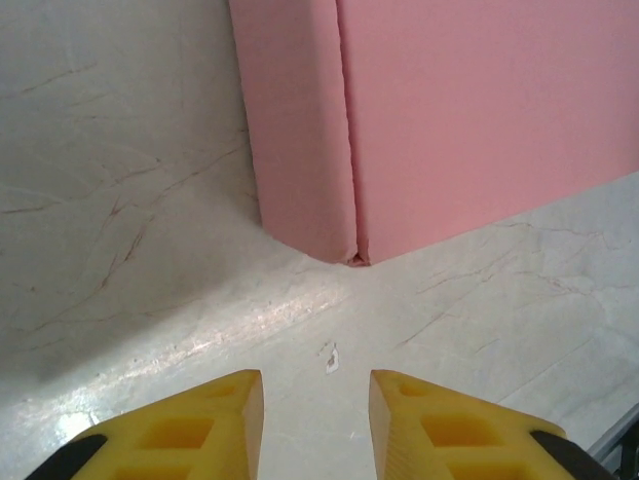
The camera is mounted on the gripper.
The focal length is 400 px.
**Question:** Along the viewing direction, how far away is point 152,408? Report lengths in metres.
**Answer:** 0.071 metres

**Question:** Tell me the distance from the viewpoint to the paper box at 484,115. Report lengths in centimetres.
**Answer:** 9.9 centimetres

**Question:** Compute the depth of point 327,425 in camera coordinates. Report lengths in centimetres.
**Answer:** 15.0 centimetres

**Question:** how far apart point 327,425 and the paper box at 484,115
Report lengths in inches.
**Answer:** 4.7 inches

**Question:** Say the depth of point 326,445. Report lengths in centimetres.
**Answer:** 15.2 centimetres

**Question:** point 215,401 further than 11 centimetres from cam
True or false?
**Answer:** false

